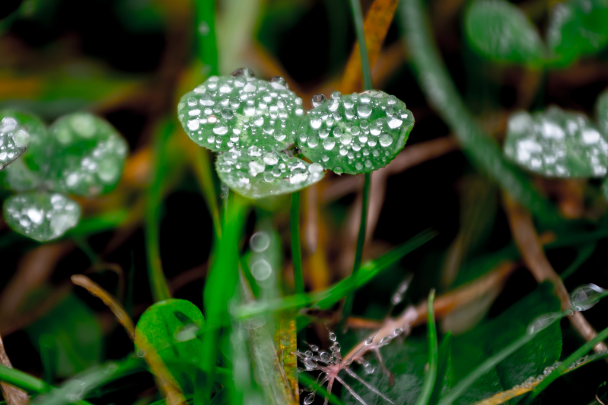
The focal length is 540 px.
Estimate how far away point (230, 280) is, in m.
0.049
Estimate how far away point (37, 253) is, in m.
0.070
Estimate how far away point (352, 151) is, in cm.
5.1
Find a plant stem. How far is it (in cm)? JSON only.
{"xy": [297, 243], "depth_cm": 5.4}
